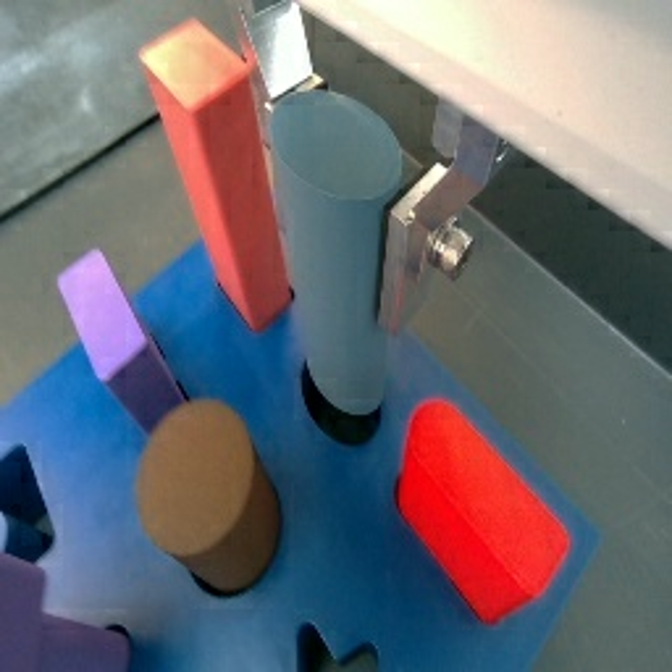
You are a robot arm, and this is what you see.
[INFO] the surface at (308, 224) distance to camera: 112 millimeters.
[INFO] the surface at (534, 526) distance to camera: 120 millimeters.
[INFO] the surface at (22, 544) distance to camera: 190 millimeters.
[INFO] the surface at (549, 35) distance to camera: 60 millimeters.
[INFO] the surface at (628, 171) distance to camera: 59 millimeters.
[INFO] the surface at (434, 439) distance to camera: 133 millimeters.
